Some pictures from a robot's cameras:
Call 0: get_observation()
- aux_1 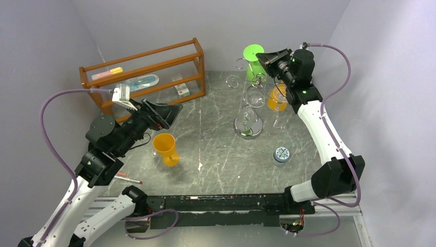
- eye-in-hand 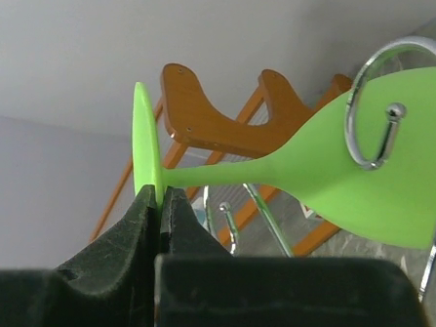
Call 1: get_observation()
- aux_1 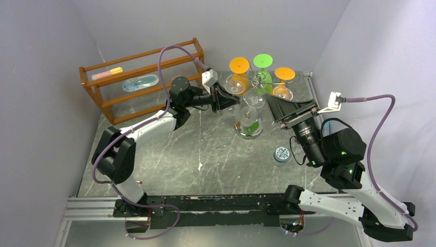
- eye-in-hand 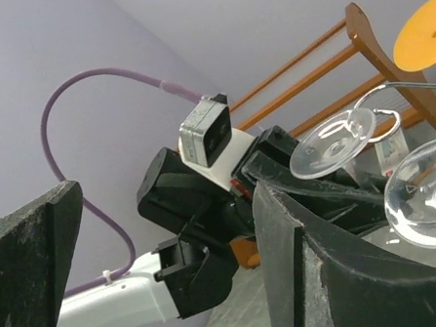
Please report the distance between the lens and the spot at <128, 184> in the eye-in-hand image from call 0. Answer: 587 mm
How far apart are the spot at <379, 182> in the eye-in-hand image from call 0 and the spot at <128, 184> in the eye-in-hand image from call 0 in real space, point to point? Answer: 466 mm
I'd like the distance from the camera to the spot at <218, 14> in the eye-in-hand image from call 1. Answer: 878 mm
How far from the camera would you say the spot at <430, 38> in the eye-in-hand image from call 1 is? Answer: 357 mm
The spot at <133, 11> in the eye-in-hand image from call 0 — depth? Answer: 534 mm
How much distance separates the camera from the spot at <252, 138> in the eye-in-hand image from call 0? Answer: 431 mm
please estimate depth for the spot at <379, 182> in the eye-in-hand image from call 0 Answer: 161 mm
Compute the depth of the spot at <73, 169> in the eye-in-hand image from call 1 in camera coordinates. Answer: 854 mm
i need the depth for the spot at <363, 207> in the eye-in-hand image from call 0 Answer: 165 mm
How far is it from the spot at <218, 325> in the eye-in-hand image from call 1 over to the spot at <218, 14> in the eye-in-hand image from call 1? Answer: 656 mm
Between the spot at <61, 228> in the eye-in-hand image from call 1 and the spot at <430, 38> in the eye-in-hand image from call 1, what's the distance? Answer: 341 mm
